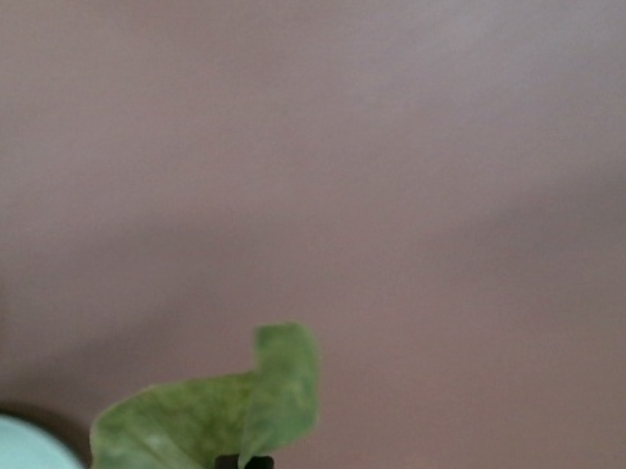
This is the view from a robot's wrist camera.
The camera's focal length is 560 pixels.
The depth of the lettuce @ (207,438) is 164 millimeters.
The distance from the camera to the spot at (215,357) comes out to 461 millimeters.
Seen from the camera, the spot at (520,123) lies at a depth of 433 millimeters.
The distance from the camera to the spot at (81,151) comes out to 431 millimeters.
The estimated depth of the spot at (128,181) from the camera is 436 millimeters.
